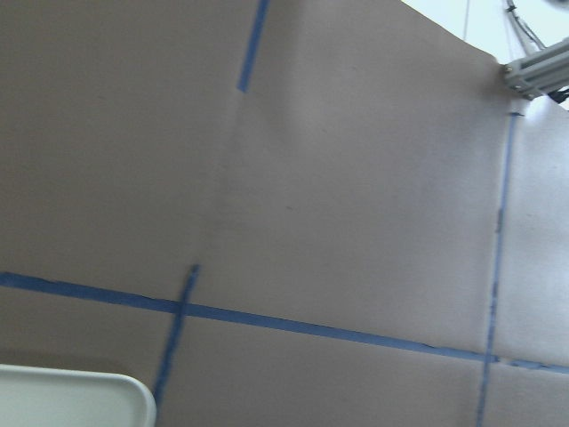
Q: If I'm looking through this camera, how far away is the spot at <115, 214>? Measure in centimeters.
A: That's 32.9 cm.
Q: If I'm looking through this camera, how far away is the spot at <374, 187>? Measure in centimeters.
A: That's 44.8 cm.
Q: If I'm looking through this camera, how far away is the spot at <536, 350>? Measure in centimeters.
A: That's 54.1 cm.
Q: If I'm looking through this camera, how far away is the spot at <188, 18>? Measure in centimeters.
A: That's 37.5 cm.
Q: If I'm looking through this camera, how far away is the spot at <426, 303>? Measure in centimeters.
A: That's 46.3 cm.
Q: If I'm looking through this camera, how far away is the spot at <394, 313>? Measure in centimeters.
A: That's 44.2 cm.
